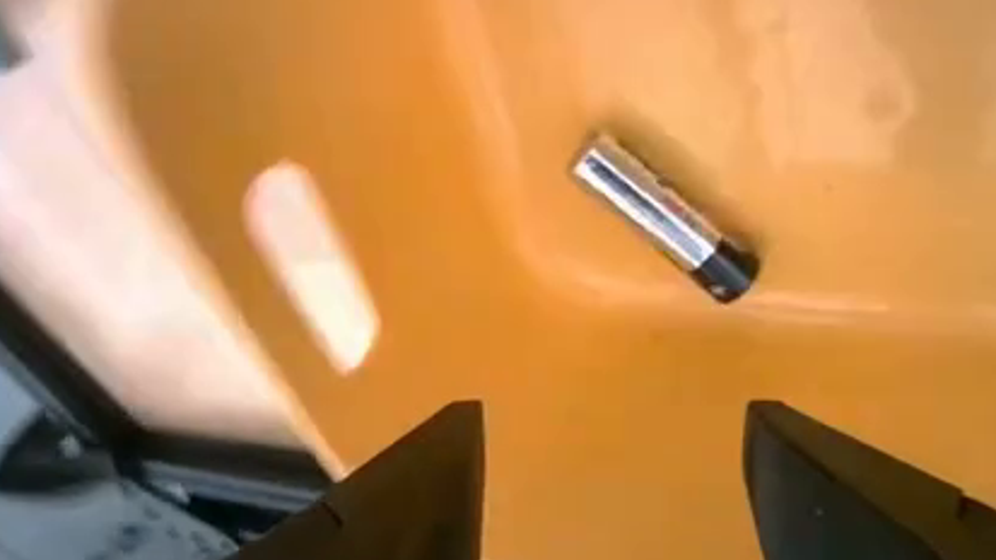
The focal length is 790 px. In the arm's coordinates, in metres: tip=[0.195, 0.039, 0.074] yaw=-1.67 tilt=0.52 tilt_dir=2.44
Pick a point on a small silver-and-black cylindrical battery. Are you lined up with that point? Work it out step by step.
Small silver-and-black cylindrical battery: pixel (613, 175)
Where the gripper would land: (723, 133)
Gap right in the image ≈ -0.021 m
Gap up in the image ≈ -0.009 m
Image right, in the arm's axes = (cos(yaw), sin(yaw)) = (cos(-1.67), sin(-1.67)) = (-0.099, -0.995)
Image up, in the arm's axes = (-sin(yaw), cos(yaw)) = (0.995, -0.099)
Move = gap right × image right + gap up × image up = -0.021 × (-0.099, -0.995) + (-0.009) × (0.995, -0.099) = (-0.007, 0.022) m
Goal = tip + move = (0.195, 0.039) + (-0.007, 0.022) = (0.188, 0.061) m
Distance to move = √((-0.007)² + 0.022²) = 0.023 m
Lined up (within 0.02 m)? 0.023 ≥ 0.02, so no
